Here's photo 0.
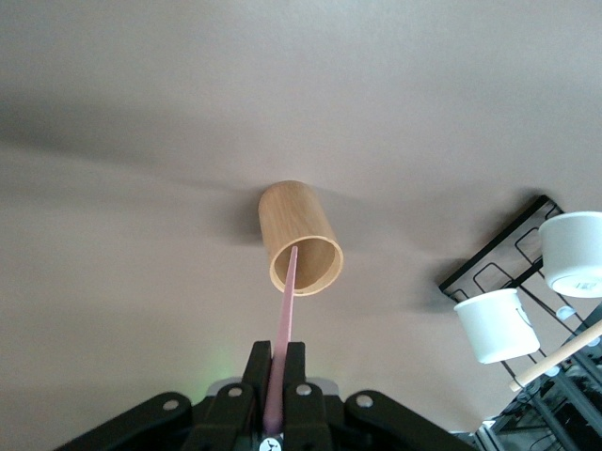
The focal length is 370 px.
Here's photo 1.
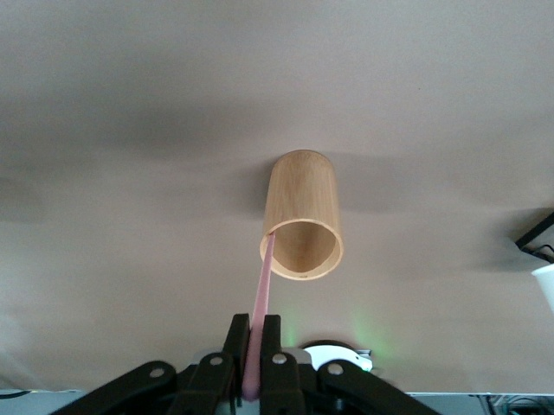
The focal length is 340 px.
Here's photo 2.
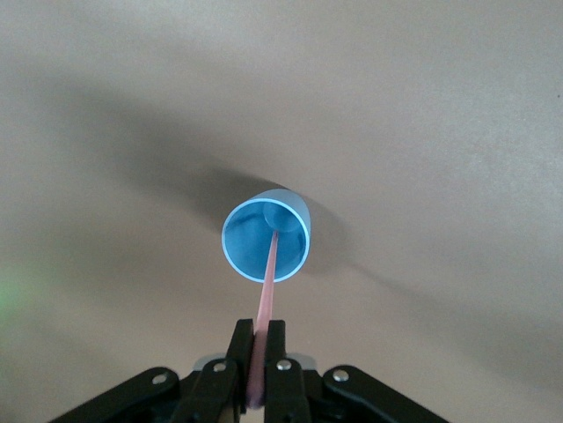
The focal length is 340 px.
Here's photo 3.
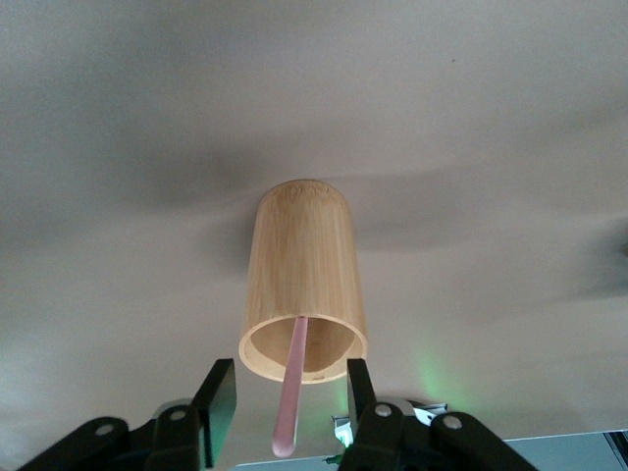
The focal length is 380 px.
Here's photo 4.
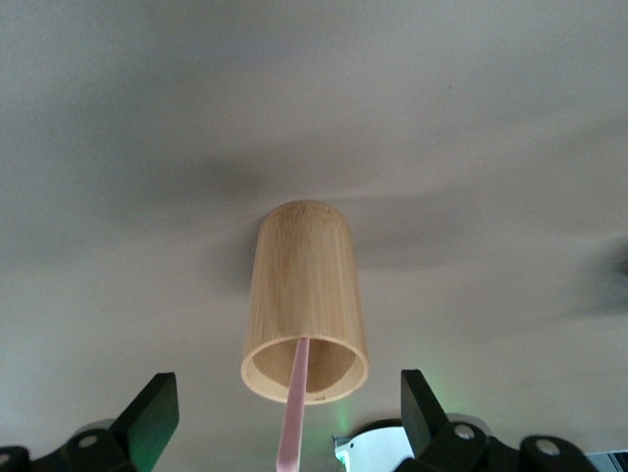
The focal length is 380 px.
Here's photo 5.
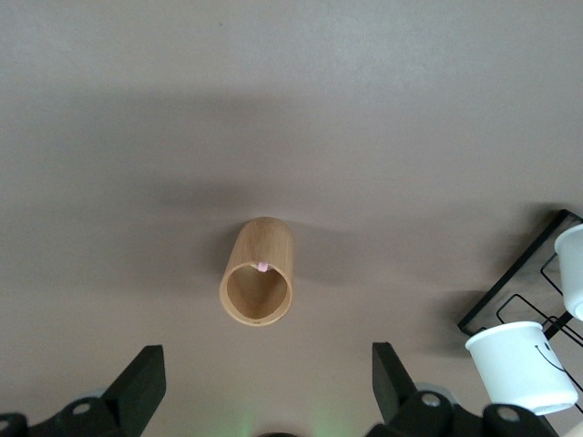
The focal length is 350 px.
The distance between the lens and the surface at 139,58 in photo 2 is 38.1cm.
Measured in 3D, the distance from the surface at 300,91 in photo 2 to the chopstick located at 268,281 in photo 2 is 23.2cm.
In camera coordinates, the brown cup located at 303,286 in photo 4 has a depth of 23.6cm.
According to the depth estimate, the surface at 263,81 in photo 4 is 24.0cm from the camera.
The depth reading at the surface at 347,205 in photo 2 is 38.3cm.
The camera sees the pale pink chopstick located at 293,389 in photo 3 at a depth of 15.2cm.
